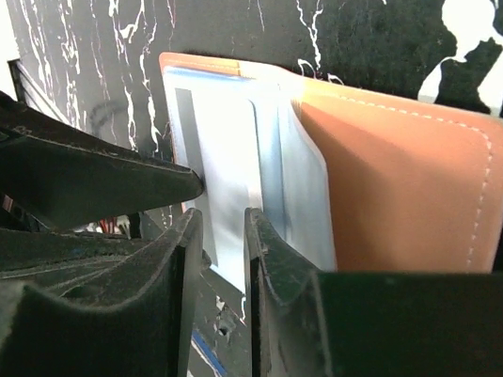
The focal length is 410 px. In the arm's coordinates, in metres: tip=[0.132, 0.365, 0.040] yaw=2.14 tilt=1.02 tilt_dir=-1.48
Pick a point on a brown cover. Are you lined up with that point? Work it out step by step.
Brown cover: pixel (418, 155)
Going straight down, the gripper lands at: (275, 195)
Offset right in the image: about 0.058 m
Offset up in the image: about 0.040 m
Image right, in the arm's axes = (cos(yaw), sin(yaw)) = (cos(2.14), sin(2.14)) = (-0.539, 0.842)
Image up, in the arm's axes = (-sin(yaw), cos(yaw)) = (-0.842, -0.539)
Move = offset right * image right + offset up * image up = 0.058 * (-0.539, 0.842) + 0.040 * (-0.842, -0.539) = (-0.065, 0.027) m
Target = tip + move = (0.132, 0.365) + (-0.065, 0.027) = (0.067, 0.392) m
Distance to move = sqrt((-0.065)^2 + 0.027^2) = 0.070 m
Lined up (within 0.02 m)? 0.070 >= 0.02, so no
